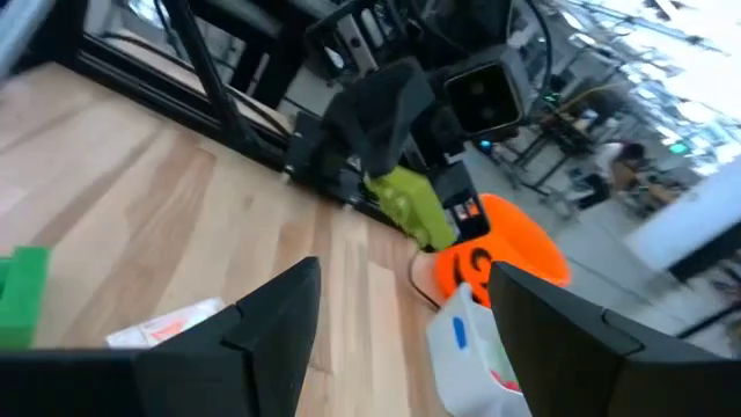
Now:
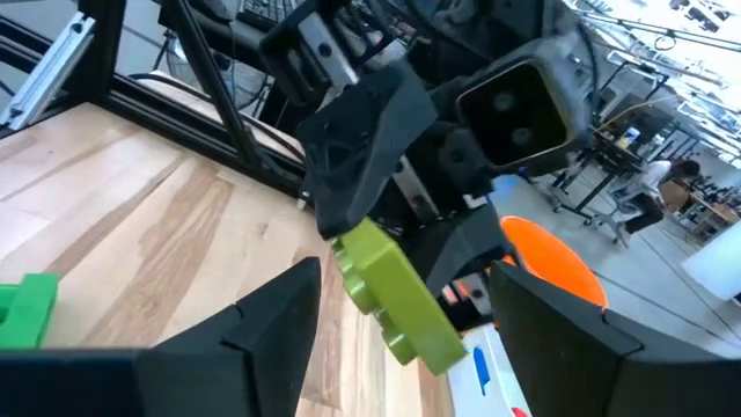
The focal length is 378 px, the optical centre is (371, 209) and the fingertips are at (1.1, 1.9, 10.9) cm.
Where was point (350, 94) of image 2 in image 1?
[374, 77]
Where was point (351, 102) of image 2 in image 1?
[375, 84]
